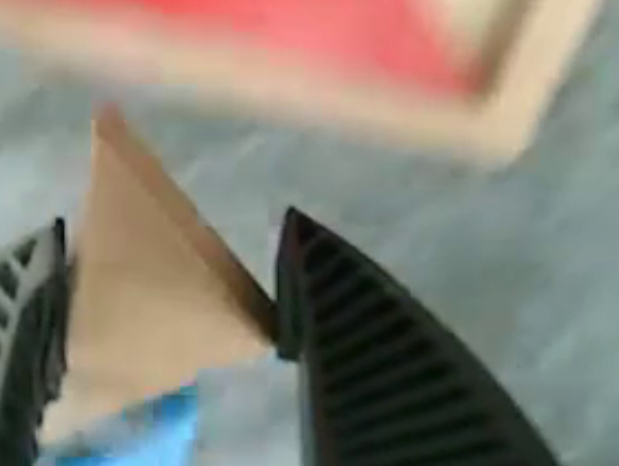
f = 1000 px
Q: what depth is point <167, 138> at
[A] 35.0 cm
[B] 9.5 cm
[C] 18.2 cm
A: C
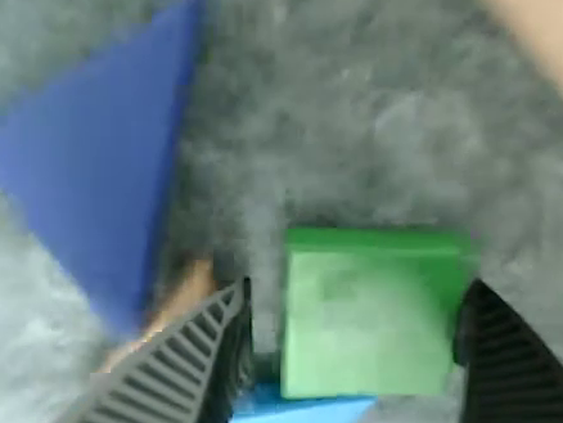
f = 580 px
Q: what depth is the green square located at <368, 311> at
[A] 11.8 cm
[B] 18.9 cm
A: A
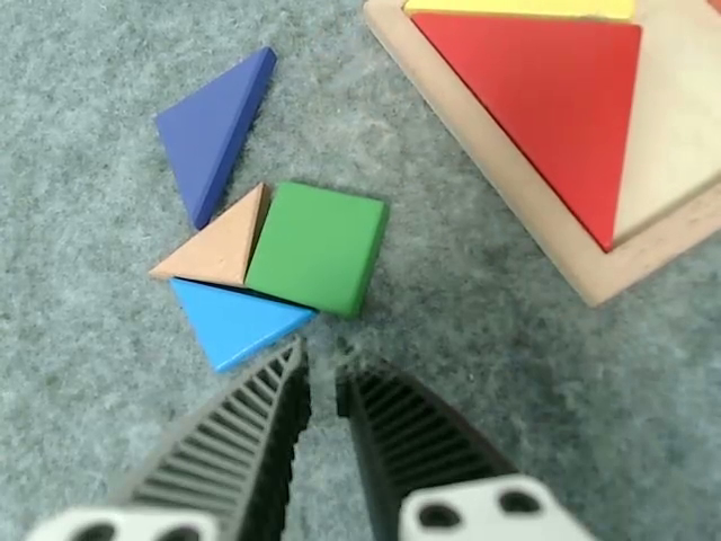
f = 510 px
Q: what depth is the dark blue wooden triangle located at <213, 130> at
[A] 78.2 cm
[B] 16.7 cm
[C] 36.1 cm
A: B
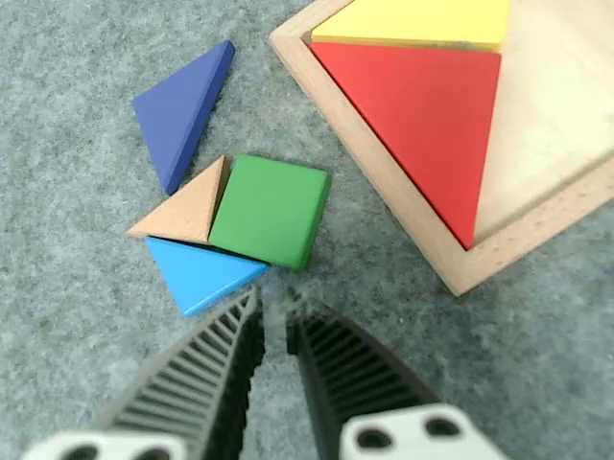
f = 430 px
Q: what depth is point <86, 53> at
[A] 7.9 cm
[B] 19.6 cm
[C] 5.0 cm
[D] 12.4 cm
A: B
